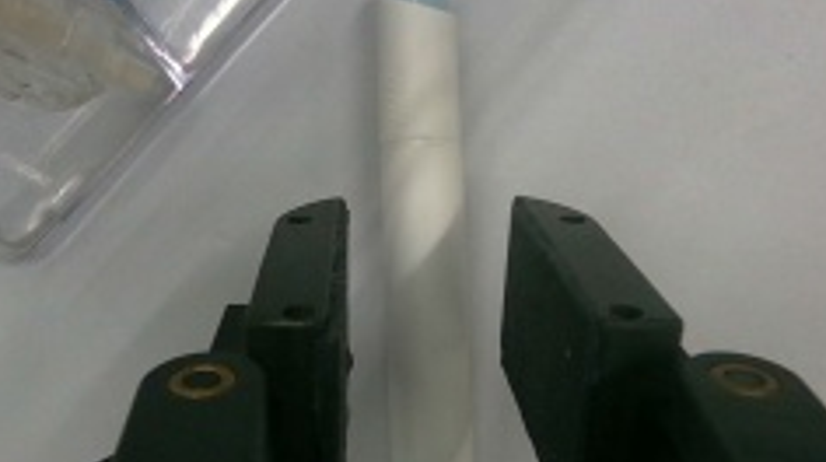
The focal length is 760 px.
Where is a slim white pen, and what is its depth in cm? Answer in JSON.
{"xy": [428, 376], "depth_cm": 11.7}
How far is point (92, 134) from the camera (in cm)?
13.0
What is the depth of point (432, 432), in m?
0.117
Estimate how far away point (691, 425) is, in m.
0.072
